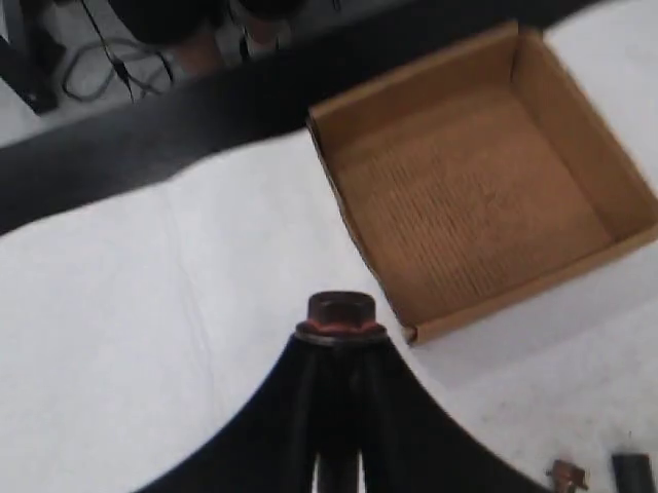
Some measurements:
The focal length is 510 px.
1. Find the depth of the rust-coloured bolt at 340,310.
10.5 centimeters.
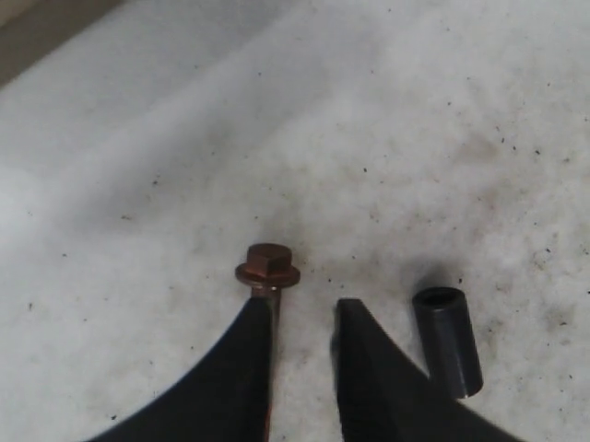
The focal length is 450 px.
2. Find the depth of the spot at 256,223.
14.9 centimeters.
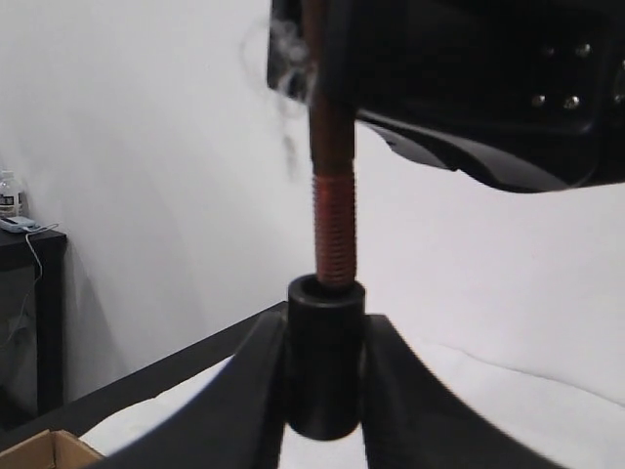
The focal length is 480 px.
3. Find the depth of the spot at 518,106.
10.9 centimeters.
